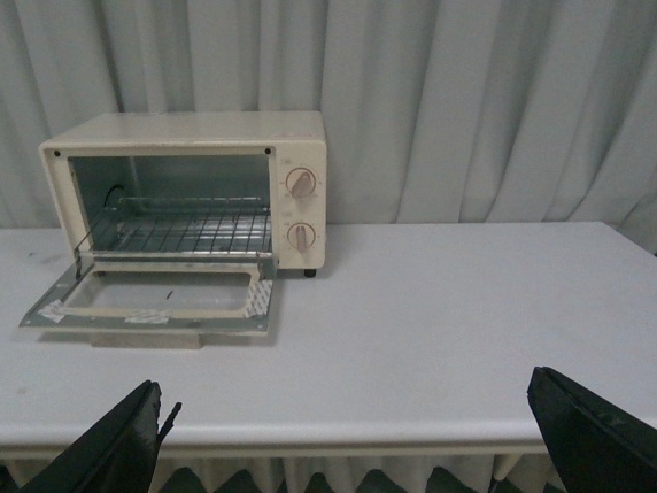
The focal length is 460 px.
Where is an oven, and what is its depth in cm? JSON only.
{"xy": [186, 209], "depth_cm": 76.5}
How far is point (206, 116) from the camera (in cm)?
67.1
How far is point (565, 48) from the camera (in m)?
0.65
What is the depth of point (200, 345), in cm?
53.3
